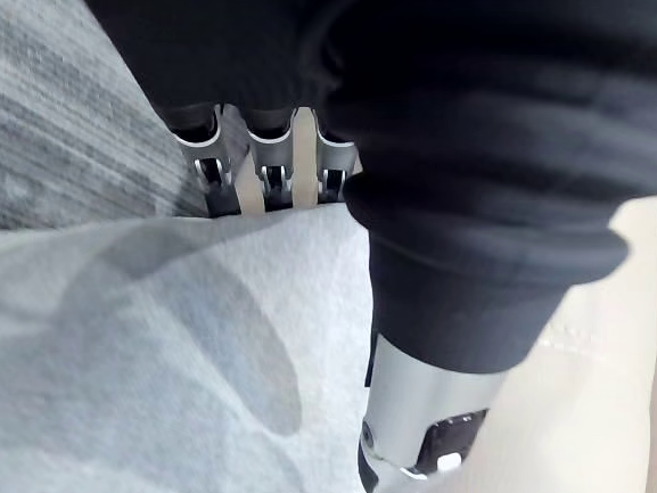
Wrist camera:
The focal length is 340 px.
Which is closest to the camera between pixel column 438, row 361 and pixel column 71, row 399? Pixel column 438, row 361
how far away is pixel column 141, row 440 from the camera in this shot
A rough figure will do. 10 cm
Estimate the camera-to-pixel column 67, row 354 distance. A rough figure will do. 10 cm
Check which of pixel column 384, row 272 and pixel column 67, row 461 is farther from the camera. Pixel column 67, row 461
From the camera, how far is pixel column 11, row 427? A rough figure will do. 9 cm
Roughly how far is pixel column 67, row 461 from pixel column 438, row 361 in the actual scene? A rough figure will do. 10 cm
